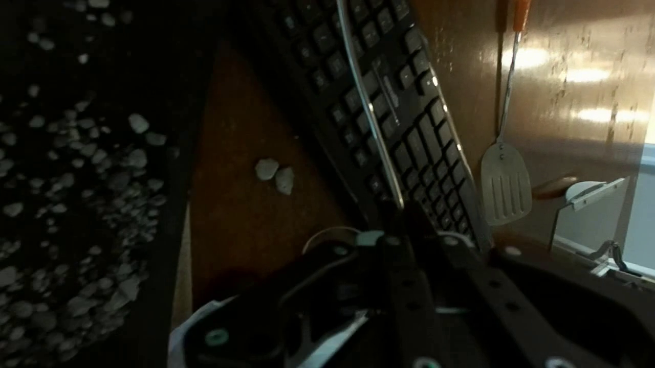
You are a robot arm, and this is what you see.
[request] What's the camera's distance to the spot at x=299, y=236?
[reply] 0.277 metres.
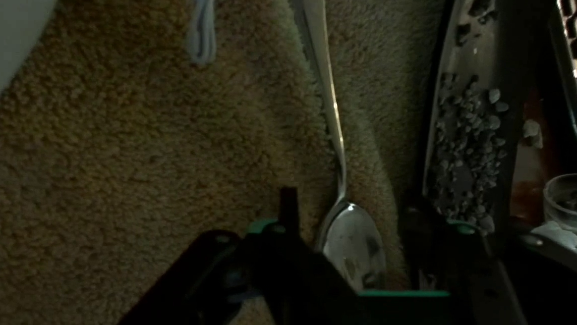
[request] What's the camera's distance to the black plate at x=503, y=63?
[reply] 0.242 metres.
